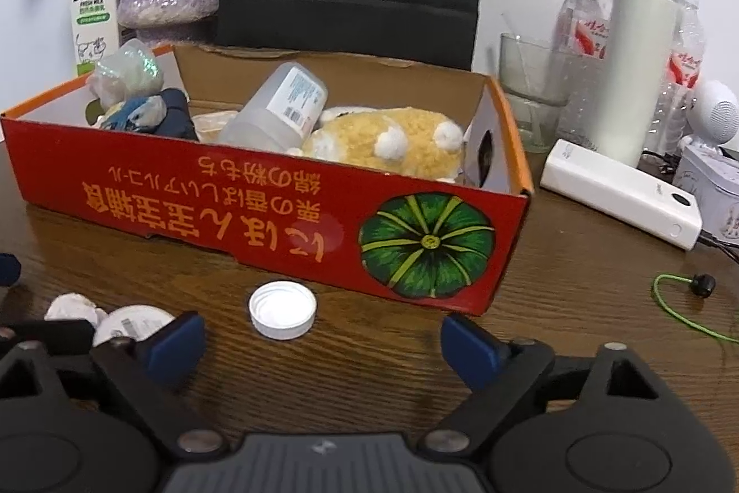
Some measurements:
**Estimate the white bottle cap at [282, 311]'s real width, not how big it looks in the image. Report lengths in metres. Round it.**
about 0.03 m

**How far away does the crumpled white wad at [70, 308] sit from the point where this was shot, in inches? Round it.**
about 6 in

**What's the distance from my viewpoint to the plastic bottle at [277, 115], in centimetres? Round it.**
about 23 cm

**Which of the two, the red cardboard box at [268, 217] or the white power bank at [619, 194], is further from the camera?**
the white power bank

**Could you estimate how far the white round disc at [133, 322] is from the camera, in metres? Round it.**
about 0.15 m

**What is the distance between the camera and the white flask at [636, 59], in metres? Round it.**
about 0.28 m

